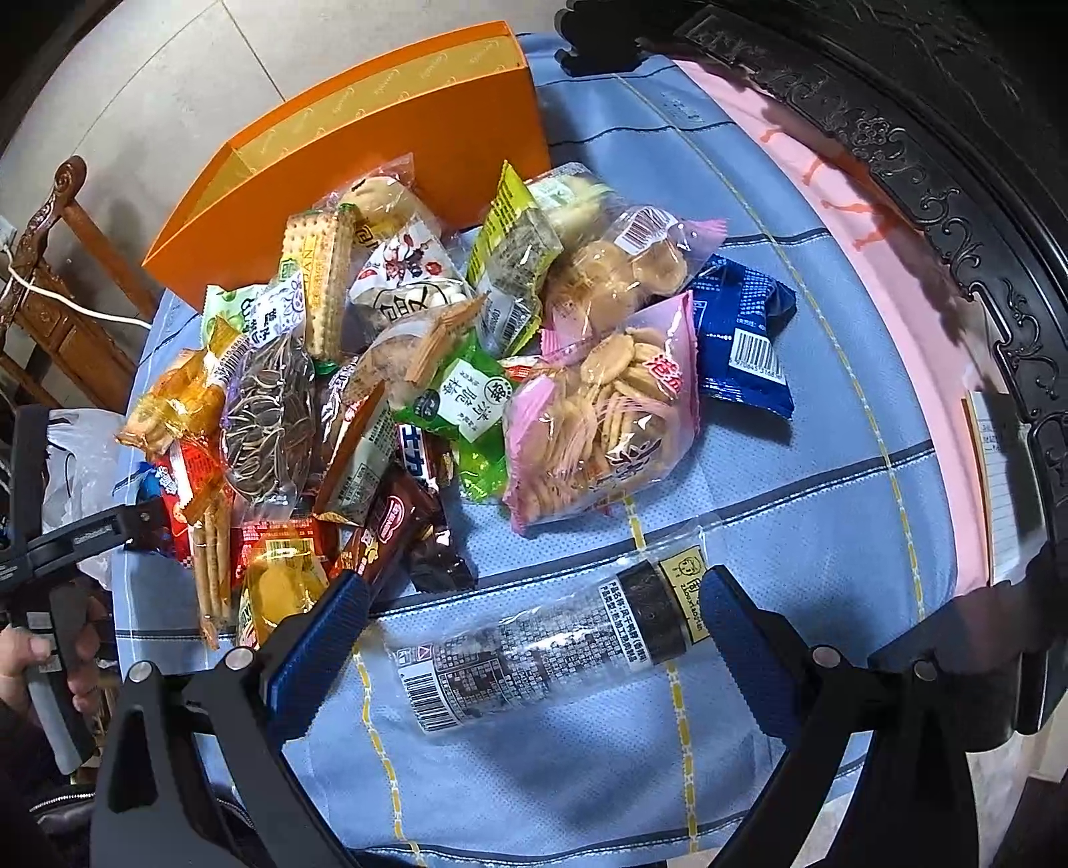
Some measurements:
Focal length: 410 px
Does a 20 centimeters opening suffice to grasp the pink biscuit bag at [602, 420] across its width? yes
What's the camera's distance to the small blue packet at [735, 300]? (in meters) 0.165
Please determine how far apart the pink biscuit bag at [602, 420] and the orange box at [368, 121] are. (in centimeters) 21.1
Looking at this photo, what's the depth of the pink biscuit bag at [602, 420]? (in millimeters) 146
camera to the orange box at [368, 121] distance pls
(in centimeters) 16.0
